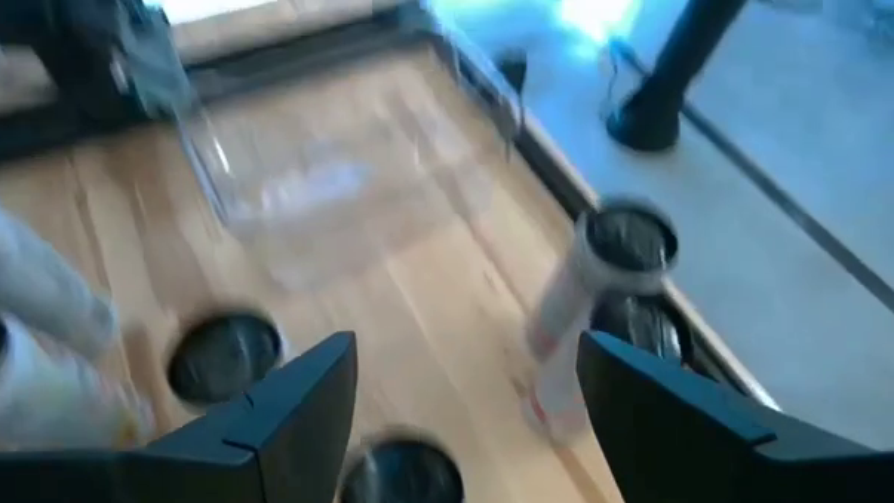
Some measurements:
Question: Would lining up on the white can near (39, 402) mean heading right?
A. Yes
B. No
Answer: B. No

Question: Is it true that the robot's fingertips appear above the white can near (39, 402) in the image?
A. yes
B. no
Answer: A. yes

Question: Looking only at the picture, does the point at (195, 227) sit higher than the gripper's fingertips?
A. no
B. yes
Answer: B. yes

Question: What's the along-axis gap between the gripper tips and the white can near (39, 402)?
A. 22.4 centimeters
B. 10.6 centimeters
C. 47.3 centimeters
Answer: B. 10.6 centimeters

